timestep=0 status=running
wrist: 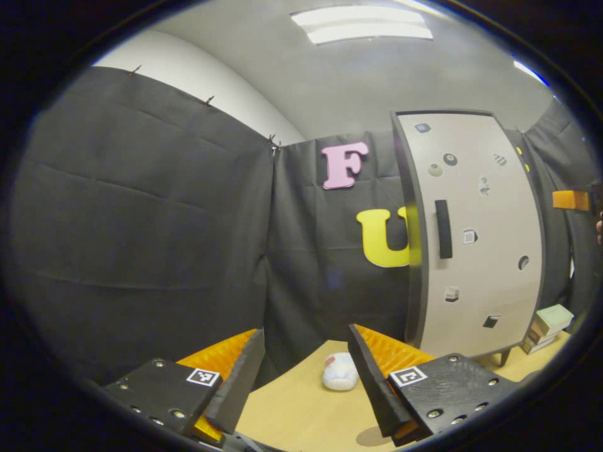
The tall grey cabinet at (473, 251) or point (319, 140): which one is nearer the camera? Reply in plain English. That would be the tall grey cabinet at (473, 251).
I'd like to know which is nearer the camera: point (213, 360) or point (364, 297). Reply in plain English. Point (213, 360).
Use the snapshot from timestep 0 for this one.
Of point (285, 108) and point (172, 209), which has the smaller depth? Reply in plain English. Point (172, 209) is nearer.
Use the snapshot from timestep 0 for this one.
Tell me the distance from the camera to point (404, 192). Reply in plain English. Close to 0.633 meters.
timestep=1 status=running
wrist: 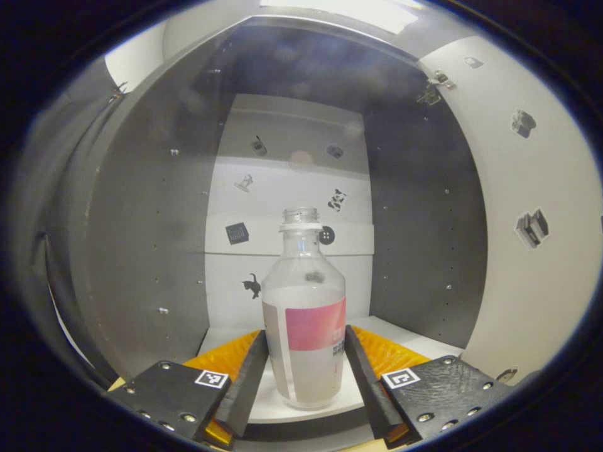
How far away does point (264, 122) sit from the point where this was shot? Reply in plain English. Approximately 0.433 meters.
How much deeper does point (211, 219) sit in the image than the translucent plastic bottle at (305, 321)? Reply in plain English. Something like 0.260 meters.
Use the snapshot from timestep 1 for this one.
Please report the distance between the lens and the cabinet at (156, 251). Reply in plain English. About 0.143 meters from the camera.
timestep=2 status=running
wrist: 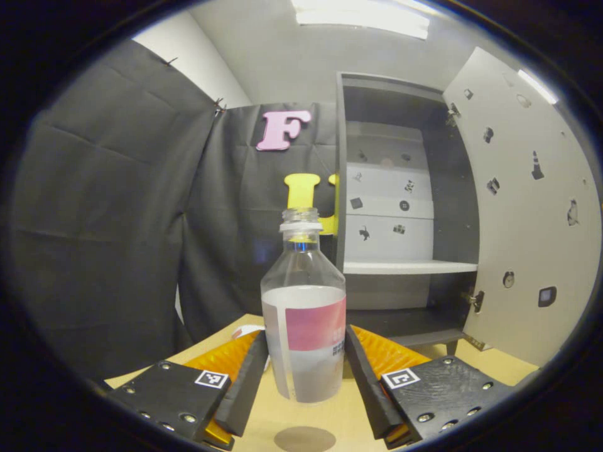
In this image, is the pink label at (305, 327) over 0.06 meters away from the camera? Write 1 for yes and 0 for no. 1
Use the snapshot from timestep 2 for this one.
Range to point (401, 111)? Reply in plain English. Roughly 0.587 meters from the viewpoint.
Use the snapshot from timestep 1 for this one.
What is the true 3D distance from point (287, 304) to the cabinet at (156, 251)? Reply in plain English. 0.128 meters
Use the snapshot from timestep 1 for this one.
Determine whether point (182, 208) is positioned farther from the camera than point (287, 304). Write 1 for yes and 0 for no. 1
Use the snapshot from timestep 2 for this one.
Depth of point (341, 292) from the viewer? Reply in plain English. Maybe 0.118 meters.
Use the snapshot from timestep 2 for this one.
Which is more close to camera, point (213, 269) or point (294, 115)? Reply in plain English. Point (213, 269) is closer to the camera.
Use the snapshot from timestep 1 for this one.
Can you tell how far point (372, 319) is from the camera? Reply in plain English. It's 0.391 meters away.
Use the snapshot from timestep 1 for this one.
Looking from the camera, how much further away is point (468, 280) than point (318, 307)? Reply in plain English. 0.099 meters farther.
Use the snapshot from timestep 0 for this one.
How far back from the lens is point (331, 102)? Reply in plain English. The depth is 2.252 meters.
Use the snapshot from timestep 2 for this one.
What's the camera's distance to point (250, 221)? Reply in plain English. Its depth is about 0.944 meters.
